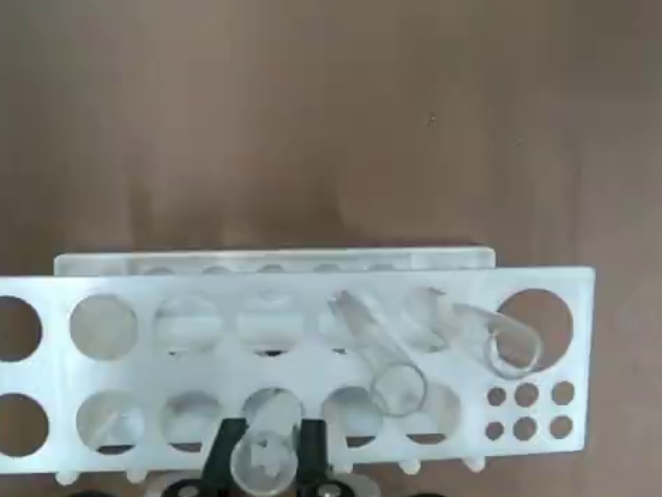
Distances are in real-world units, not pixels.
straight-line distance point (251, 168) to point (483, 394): 0.152 metres.
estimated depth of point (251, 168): 0.272 metres.
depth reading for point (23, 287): 0.175 metres.
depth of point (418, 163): 0.280 metres.
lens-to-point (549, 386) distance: 0.197 metres.
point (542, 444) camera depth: 0.199 metres.
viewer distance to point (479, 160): 0.283 metres.
